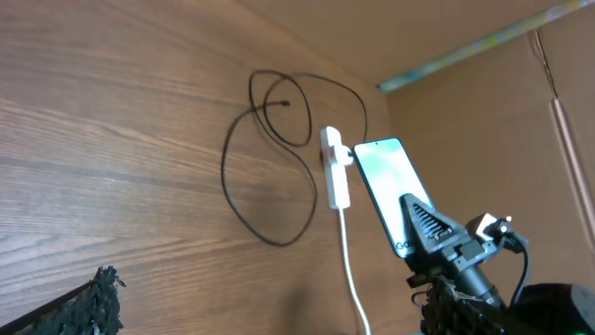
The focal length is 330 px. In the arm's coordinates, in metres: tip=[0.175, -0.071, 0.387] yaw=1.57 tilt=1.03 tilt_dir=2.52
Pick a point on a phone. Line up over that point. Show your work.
Phone: pixel (389, 175)
Spot straight below the gripper: (31, 286)
Gap right in the picture ≈ 0.316 m
Gap up in the picture ≈ 0.143 m
Picture right, in the arm's axes = (cos(yaw), sin(yaw)) = (cos(1.57), sin(1.57)) = (0.001, 1.000)
Picture up, in the arm's axes = (-sin(yaw), cos(yaw)) = (-1.000, 0.001)
Move = gap right × picture right + gap up × picture up = 0.316 × (0.001, 1.000) + 0.143 × (-1.000, 0.001) = (-0.143, 0.316) m
Target = tip + move = (0.175, -0.071) + (-0.143, 0.316) = (0.032, 0.245) m
Length of the move = √((-0.143)² + 0.316²) = 0.347 m
Lined up before moving (within 0.02 m)? 0.347 ≥ 0.02, so no
